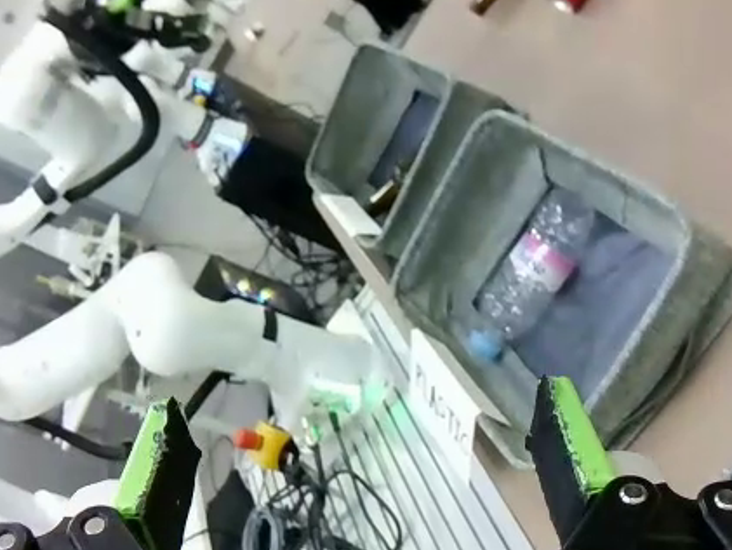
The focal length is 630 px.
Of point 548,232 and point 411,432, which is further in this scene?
point 411,432

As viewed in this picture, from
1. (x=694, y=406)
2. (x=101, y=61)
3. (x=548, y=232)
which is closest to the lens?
(x=694, y=406)

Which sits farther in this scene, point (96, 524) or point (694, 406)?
point (694, 406)

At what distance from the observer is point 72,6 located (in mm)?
634

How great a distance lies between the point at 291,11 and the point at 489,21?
1385 millimetres

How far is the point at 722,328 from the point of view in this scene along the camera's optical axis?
43.0 centimetres

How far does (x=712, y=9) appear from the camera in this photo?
1.710ft

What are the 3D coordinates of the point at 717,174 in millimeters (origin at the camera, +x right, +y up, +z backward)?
(299, 83, -478)

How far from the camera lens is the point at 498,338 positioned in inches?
23.21

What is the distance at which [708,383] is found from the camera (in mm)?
429

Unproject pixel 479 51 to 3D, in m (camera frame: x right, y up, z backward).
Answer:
(0.158, 0.308, -0.830)

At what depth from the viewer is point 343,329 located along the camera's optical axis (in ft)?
3.587

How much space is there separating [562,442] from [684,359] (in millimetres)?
363

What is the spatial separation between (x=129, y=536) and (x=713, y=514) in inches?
3.81

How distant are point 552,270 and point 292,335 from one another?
1.675 ft

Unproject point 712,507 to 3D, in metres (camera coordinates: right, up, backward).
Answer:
(0.059, -0.040, -0.092)

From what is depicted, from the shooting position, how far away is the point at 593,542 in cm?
9.0

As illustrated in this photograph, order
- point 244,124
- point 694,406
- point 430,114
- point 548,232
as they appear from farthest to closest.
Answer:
point 244,124, point 430,114, point 548,232, point 694,406

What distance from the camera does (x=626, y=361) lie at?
40.0cm

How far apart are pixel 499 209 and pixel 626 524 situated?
0.562m

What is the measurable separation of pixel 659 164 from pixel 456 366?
26.4 centimetres

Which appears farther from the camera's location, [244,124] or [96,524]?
[244,124]

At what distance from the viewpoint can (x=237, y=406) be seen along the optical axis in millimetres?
2670
